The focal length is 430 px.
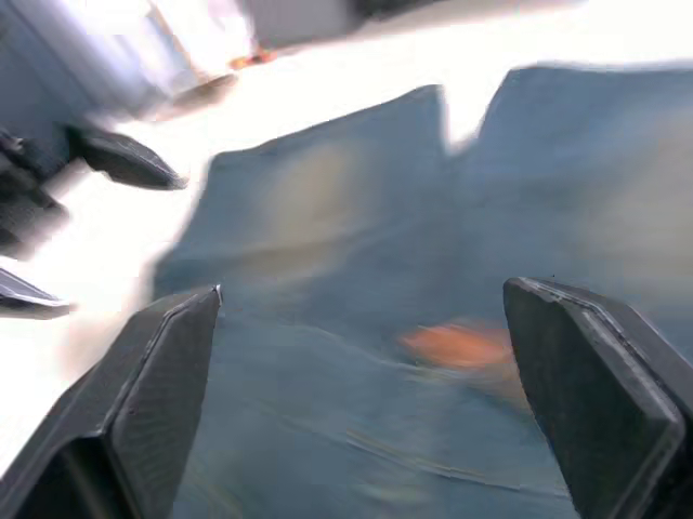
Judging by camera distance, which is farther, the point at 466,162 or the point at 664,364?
the point at 466,162

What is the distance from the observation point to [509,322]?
4.06 inches

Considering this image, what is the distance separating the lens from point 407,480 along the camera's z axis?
17.3cm

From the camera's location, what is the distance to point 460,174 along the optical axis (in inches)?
10.94

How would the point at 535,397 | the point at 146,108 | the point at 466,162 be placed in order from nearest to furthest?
the point at 535,397 → the point at 466,162 → the point at 146,108

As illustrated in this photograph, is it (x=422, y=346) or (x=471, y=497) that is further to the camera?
(x=422, y=346)

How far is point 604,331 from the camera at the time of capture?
6.8cm

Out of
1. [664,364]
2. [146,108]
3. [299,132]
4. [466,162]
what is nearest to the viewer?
[664,364]

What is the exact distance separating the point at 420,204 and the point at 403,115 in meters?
0.121

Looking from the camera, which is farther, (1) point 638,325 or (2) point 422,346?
(2) point 422,346

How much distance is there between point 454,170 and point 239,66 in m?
0.565

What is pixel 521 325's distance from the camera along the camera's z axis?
9.5cm

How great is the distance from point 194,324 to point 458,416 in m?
0.128

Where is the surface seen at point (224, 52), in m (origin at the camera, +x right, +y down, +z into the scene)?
(-0.212, -0.356, 0.736)

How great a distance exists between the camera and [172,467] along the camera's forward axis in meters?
0.071

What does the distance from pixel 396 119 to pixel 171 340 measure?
0.330 meters

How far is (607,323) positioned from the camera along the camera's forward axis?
0.226ft

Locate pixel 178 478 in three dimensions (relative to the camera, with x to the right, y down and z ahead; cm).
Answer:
(-2.9, 3.9, 7.3)

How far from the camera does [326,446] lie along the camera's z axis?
0.198 meters

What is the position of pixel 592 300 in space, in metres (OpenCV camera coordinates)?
(0.044, 0.008, 0.075)

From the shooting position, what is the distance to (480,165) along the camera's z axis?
27.1cm
